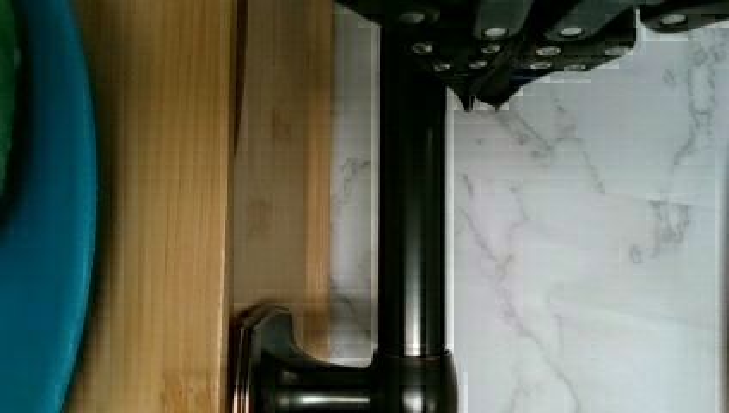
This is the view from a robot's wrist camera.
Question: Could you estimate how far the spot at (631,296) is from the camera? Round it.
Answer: Around 0.20 m.

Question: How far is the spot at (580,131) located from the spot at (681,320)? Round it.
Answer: Around 0.08 m.

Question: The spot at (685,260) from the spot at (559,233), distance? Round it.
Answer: Around 0.05 m.

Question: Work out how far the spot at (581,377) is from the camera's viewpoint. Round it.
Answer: Around 0.21 m.

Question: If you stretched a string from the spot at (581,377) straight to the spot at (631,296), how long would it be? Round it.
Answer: Around 0.04 m.

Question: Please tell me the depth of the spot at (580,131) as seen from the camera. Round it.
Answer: Around 0.21 m.

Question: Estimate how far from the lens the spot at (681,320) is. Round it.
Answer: Around 0.20 m.

